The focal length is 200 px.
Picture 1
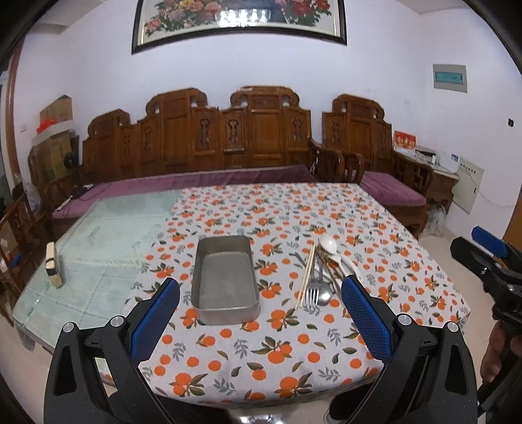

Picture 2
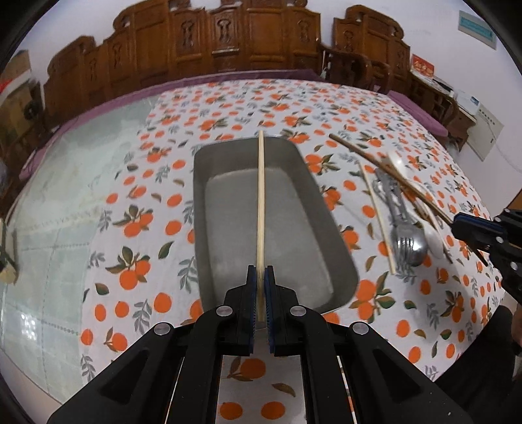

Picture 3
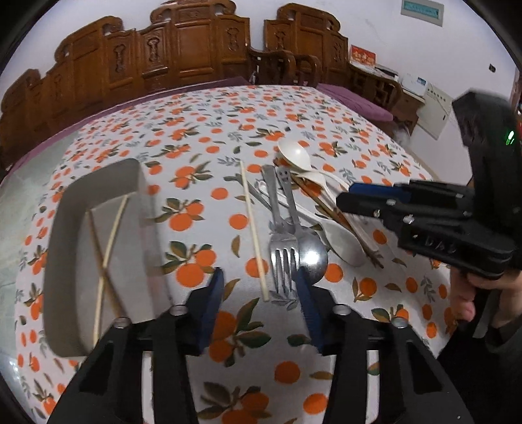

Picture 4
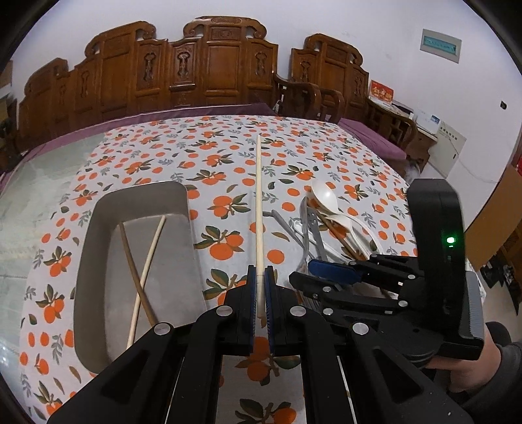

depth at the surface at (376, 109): 1.196 m
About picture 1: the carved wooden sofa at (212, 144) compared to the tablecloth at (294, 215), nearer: the tablecloth
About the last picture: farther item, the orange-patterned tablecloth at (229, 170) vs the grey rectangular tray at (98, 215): the orange-patterned tablecloth
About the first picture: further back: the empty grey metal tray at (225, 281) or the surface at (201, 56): the surface at (201, 56)
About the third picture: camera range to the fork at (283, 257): 0.180 m
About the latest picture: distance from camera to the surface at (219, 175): 0.341 m
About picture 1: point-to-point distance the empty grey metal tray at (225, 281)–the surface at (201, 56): 1.638 m
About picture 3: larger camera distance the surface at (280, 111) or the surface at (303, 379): the surface at (280, 111)
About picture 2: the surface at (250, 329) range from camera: 0.074 m
